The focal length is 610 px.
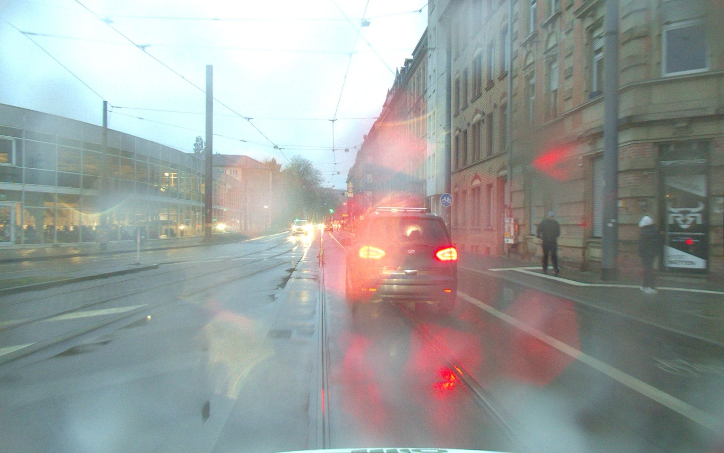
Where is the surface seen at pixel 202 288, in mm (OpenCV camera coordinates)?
(-3799, 1432, 13992)

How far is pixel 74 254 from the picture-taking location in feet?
97.7

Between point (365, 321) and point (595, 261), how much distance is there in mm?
11209

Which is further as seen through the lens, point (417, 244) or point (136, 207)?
point (136, 207)

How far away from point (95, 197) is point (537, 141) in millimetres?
28753

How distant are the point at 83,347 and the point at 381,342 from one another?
13.9ft

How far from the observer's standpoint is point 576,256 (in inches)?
765

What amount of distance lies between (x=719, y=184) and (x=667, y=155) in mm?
1391

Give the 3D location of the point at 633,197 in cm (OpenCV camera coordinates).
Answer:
(693, -62, 1588)

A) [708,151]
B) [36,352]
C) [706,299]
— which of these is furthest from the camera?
[708,151]

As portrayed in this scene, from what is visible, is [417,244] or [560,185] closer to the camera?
[417,244]

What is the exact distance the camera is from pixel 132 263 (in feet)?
66.9

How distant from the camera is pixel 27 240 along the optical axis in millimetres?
32758

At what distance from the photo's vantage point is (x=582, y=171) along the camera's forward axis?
18825mm

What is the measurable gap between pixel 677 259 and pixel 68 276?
615 inches

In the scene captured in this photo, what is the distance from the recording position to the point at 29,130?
32987 millimetres

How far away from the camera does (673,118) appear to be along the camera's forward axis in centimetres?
1514

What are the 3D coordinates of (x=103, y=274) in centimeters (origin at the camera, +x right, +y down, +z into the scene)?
(-738, 137, 1701)

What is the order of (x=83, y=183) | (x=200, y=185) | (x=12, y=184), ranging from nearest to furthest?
(x=12, y=184), (x=83, y=183), (x=200, y=185)

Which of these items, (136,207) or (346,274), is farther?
(136,207)

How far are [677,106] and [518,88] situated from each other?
35.9 feet

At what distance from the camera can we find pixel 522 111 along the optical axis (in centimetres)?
2515

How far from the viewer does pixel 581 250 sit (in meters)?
19.1
